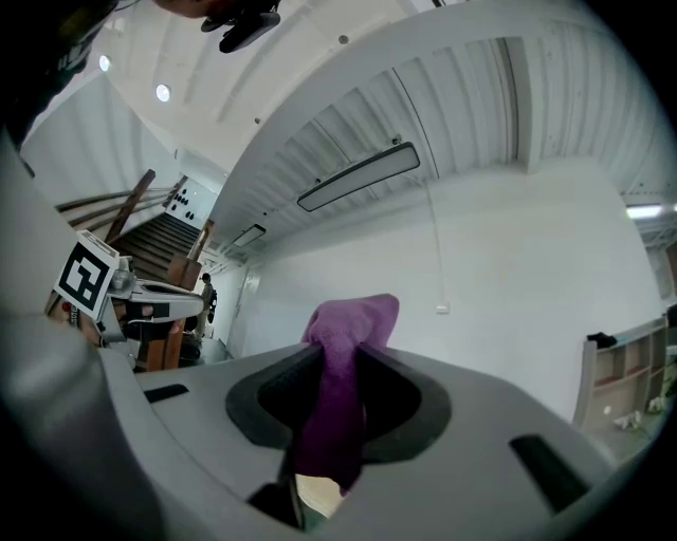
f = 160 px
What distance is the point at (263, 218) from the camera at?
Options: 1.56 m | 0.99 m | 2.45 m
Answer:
2.45 m
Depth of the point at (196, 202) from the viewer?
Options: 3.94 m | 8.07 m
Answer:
3.94 m
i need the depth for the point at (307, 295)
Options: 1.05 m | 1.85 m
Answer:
1.85 m
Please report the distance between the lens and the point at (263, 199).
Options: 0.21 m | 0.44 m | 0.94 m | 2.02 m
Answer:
2.02 m
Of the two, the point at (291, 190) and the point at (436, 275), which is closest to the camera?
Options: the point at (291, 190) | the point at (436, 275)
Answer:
the point at (436, 275)
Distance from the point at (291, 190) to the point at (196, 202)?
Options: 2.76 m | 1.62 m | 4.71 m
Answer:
4.71 m
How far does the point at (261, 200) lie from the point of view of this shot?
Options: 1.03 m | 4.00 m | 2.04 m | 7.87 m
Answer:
2.04 m
